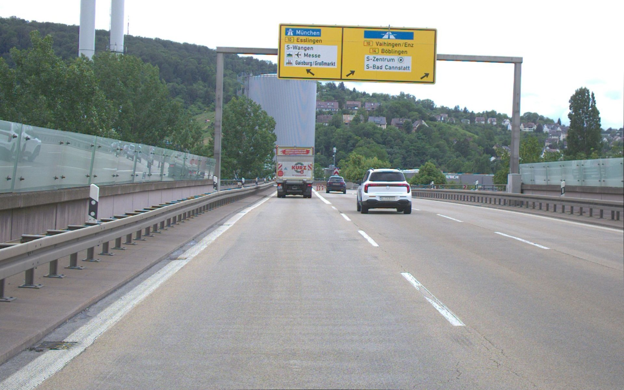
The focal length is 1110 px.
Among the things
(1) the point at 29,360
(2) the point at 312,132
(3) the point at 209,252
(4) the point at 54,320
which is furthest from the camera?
(2) the point at 312,132

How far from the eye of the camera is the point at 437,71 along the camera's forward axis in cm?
5626

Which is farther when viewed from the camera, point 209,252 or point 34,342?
point 209,252

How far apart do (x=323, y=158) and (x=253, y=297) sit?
61.6m

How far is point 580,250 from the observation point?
75.3 ft

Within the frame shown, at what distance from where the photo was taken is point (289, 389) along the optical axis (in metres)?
8.05

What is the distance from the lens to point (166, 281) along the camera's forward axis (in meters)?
15.6

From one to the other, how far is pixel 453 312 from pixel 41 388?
19.1ft

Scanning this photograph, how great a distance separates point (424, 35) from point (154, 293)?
43812 millimetres

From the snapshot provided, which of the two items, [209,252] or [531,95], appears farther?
[531,95]

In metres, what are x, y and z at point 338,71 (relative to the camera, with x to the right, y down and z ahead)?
(1.43, -6.02, 56.26)

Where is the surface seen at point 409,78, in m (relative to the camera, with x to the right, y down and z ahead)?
(5.03, -5.64, 56.24)

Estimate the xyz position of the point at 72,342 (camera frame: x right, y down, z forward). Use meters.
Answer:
(-2.15, 1.37, 10.09)

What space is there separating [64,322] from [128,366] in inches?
91.6

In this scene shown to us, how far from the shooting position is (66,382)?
26.6 feet

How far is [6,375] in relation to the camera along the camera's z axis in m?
8.49

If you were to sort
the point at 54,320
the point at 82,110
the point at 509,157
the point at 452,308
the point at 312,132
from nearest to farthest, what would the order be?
the point at 54,320 < the point at 452,308 < the point at 82,110 < the point at 509,157 < the point at 312,132

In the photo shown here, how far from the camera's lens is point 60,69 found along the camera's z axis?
191 feet

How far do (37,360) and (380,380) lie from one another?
112 inches

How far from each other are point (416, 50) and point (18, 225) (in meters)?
41.9

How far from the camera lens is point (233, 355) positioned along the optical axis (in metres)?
9.41

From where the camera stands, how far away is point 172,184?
33.2m
